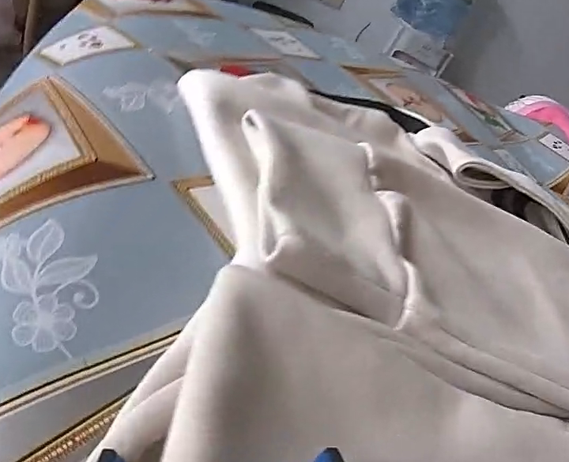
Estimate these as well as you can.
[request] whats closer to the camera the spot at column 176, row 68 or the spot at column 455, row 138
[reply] The spot at column 176, row 68
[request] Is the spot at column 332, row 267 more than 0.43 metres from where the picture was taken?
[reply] No
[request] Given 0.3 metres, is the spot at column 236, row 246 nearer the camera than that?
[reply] Yes
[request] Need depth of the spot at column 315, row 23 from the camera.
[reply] 1.86 metres
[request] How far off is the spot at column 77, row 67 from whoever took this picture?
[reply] 0.28 metres
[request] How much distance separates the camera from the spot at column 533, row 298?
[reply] 0.26 metres
